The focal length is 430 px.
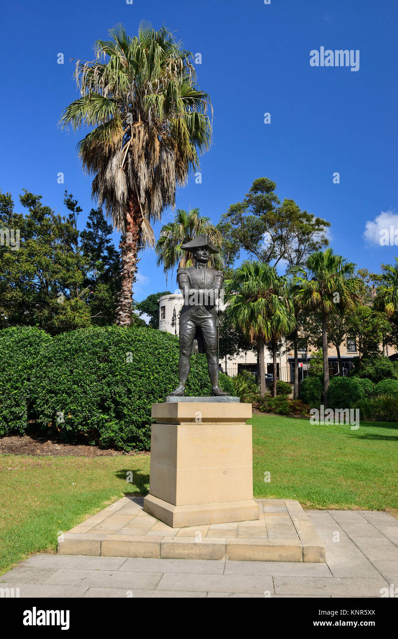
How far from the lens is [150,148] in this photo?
13.6 metres

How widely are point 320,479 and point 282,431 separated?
5.93m

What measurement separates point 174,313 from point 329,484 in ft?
56.7

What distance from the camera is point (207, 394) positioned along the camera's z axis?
11.4 m

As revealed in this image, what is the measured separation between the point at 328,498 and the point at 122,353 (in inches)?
226

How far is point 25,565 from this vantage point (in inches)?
163

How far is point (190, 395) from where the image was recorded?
11109 mm

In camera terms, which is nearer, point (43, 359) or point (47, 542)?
point (47, 542)

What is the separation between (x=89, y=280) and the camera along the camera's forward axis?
1752 centimetres

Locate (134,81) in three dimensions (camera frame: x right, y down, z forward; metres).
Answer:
(-2.01, -7.46, 13.57)

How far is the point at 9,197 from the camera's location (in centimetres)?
1605

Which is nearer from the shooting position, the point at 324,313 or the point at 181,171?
the point at 181,171

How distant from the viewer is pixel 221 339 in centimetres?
3142

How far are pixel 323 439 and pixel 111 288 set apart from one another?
9.67 metres

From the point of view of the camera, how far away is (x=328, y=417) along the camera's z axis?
831 inches

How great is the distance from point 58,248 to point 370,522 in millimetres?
13941

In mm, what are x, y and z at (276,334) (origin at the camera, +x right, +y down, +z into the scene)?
(4059, 778, 22594)

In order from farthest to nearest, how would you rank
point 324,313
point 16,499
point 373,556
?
1. point 324,313
2. point 16,499
3. point 373,556

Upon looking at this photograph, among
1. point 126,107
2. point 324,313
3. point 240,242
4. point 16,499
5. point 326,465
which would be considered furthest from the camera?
point 240,242

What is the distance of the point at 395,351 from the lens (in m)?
44.5

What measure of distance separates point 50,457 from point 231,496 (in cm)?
611

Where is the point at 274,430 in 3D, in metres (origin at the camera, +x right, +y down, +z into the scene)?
(2.47, 3.67, 14.28)

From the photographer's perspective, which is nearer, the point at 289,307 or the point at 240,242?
the point at 289,307
